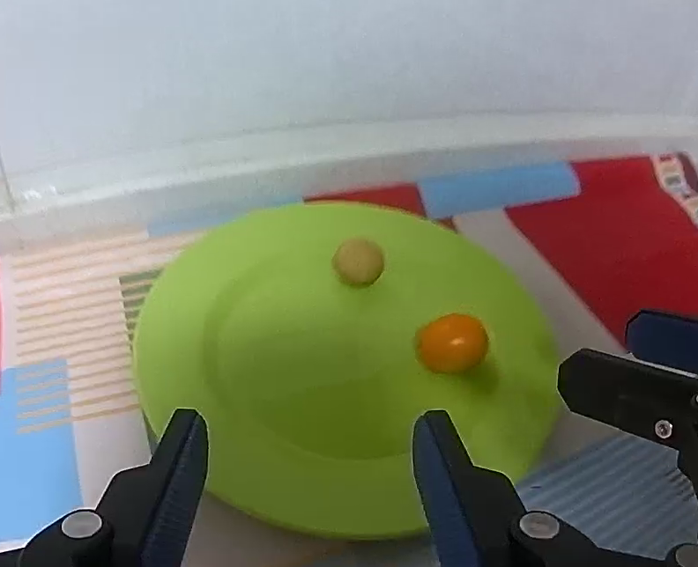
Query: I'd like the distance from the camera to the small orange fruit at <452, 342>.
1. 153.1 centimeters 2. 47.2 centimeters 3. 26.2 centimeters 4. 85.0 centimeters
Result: 3
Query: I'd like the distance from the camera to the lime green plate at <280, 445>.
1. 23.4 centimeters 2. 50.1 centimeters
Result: 1
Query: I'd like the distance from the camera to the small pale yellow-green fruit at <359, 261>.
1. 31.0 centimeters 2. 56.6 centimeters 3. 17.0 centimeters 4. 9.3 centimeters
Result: 1
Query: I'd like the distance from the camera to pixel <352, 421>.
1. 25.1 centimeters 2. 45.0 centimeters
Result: 1
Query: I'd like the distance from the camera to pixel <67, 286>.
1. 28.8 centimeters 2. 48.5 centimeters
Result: 1
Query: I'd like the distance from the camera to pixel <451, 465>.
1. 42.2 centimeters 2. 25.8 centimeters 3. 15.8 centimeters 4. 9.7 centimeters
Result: 4
